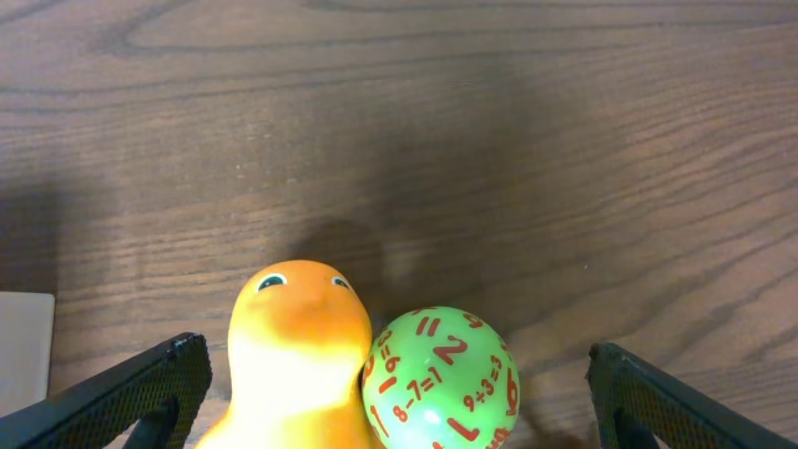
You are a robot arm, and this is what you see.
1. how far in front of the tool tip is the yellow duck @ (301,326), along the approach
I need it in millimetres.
51mm
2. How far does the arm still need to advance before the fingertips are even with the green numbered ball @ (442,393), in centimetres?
3.4cm
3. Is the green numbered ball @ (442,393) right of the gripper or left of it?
right
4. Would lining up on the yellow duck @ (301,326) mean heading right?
no
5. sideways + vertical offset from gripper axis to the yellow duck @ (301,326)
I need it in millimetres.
left: 36mm, then down: 28mm
